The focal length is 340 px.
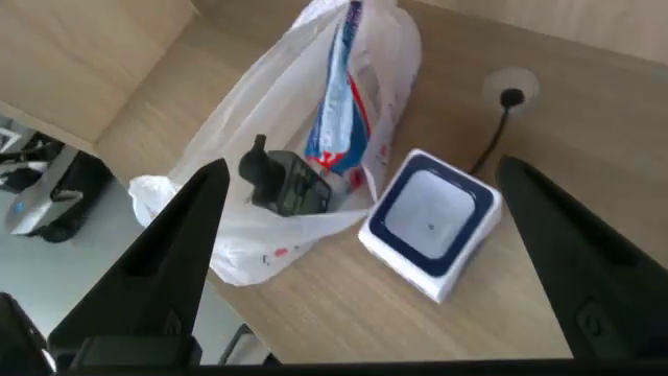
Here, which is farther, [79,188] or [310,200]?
[79,188]

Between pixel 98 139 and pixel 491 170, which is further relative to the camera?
pixel 98 139

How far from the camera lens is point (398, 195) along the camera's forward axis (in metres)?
0.345

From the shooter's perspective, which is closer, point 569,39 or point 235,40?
point 569,39

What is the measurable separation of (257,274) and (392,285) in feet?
0.517

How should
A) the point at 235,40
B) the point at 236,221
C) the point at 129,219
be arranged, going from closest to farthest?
the point at 236,221
the point at 235,40
the point at 129,219

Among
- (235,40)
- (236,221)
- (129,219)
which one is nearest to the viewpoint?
(236,221)

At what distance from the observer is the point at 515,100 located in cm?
39.7

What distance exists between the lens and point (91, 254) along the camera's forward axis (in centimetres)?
155.5

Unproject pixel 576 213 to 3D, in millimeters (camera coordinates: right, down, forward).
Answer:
(62, 7, 87)

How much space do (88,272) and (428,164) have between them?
5.640 feet

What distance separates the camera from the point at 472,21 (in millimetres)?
451

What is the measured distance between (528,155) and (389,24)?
8.23 inches

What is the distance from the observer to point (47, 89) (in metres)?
0.560

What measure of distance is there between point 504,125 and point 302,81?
0.248m

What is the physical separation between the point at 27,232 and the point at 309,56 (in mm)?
1761

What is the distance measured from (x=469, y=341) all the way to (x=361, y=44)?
31.0cm

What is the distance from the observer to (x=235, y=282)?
40.9cm

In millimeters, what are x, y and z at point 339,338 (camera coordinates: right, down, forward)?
(7, 161, 360)

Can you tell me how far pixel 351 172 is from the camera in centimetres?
42.1

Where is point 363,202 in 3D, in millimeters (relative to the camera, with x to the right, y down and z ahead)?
(37, 19, 414)

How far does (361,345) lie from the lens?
35.1 centimetres

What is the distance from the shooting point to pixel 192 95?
0.595m
